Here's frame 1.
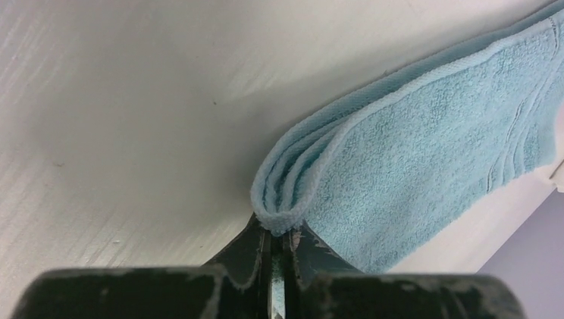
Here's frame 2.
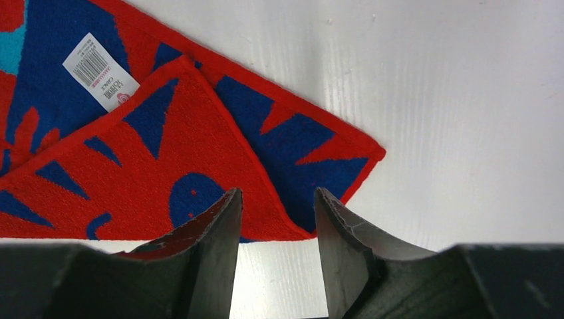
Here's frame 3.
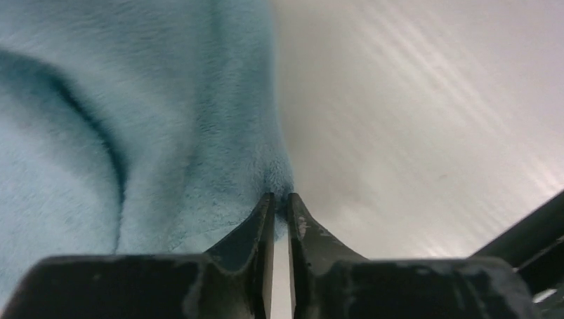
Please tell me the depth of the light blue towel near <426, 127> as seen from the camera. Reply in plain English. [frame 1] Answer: The light blue towel near <426, 127> sits about 6.7 in away.
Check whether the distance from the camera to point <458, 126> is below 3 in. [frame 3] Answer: No
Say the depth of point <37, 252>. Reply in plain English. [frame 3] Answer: Depth: 6.9 in.
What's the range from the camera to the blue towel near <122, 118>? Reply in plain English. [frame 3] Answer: 5.5 in, roughly.
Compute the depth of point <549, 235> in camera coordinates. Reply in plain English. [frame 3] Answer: Maybe 5.5 in.
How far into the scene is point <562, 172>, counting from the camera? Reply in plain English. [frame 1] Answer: 20.3 in from the camera.
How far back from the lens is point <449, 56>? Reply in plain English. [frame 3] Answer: It's 4.7 in away.
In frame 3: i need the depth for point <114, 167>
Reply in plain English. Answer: The camera is 5.9 in from point <114, 167>.
